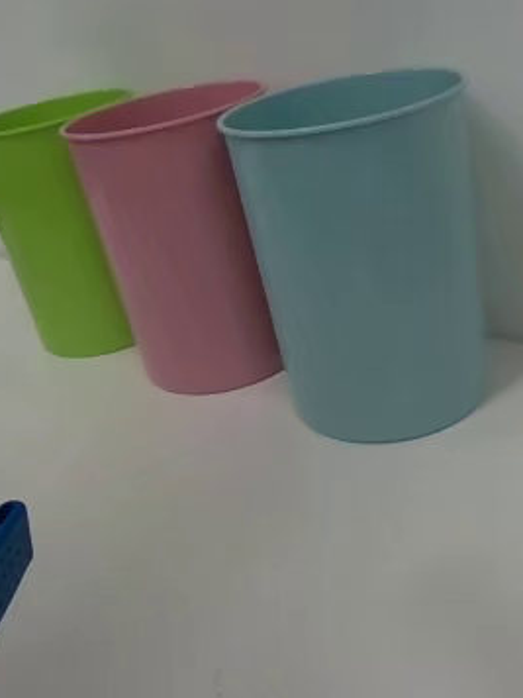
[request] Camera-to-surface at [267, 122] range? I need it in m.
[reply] about 0.547 metres
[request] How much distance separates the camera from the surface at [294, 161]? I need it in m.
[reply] about 0.437 metres
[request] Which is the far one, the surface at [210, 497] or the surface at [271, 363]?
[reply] the surface at [271, 363]
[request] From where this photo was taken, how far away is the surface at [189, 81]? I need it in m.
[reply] about 0.701 metres
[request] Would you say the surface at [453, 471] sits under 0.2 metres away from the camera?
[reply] no
